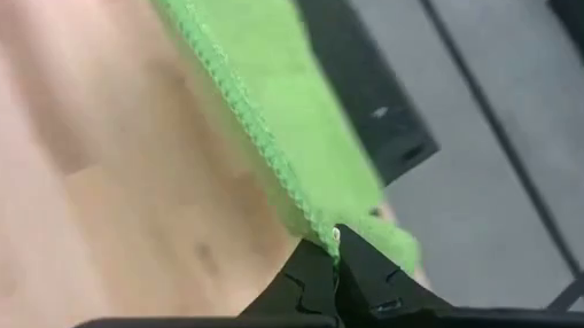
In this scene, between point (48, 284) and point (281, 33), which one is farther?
point (281, 33)

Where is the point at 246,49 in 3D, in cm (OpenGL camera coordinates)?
(-4.4, 10.9, -36.0)

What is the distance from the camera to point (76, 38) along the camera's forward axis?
1.070 ft

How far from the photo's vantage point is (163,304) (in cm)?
29.4

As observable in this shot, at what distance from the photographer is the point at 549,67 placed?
78.59 inches

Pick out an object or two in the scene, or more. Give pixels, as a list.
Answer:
- hem (228, 87)

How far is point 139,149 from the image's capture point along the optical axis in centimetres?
32.0

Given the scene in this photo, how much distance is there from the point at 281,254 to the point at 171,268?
9.7cm

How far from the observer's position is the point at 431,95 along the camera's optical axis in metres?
1.63

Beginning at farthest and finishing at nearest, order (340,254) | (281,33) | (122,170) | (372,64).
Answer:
(372,64) → (281,33) → (122,170) → (340,254)

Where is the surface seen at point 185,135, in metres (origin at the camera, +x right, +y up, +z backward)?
(-0.097, 0.025, -0.338)

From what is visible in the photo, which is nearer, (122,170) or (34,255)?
(34,255)

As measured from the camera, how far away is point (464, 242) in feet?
4.83

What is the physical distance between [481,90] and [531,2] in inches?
31.20

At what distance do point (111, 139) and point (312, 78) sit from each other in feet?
0.65

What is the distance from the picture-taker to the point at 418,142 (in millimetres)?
783

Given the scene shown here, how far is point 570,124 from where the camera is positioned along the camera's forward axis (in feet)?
6.32

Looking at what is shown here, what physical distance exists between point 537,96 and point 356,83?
1.58 meters
